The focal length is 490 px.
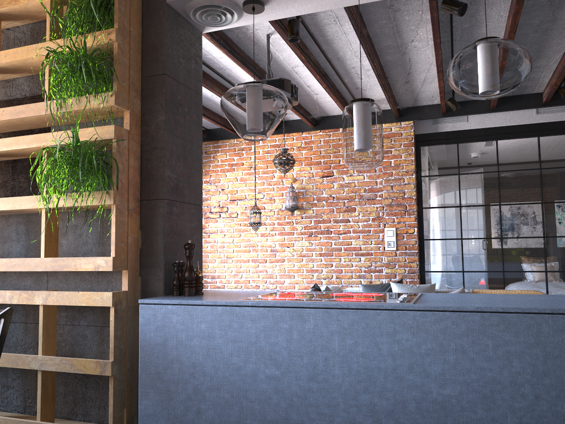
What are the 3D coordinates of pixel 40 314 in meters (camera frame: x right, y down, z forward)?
(-1.26, 0.51, 2.53)

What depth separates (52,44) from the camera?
8.57ft

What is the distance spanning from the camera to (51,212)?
2609 mm

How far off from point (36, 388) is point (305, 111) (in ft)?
13.2

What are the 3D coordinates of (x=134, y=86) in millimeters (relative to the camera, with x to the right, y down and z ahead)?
(-784, -680, 2597)

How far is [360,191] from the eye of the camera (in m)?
5.86

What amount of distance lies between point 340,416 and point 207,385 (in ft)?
1.98

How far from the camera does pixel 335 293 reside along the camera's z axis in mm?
2475

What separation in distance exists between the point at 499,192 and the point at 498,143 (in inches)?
22.2

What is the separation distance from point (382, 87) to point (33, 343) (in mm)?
3577

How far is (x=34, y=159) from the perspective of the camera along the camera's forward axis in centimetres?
289

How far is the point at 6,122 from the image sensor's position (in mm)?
2749

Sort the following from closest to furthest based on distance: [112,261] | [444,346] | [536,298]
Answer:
[444,346] → [536,298] → [112,261]

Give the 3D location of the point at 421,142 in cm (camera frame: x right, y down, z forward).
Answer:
(166, -87, 584)

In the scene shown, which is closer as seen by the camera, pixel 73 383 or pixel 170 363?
pixel 170 363

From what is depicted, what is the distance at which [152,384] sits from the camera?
2.27 m

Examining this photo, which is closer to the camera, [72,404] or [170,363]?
[170,363]

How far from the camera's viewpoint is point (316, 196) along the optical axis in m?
6.04

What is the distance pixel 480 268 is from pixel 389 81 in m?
2.36

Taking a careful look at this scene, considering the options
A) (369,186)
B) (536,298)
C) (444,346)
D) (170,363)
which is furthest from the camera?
(369,186)

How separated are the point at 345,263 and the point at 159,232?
11.9 feet

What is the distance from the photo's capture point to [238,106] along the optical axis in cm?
249

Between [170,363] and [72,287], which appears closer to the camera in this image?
[170,363]
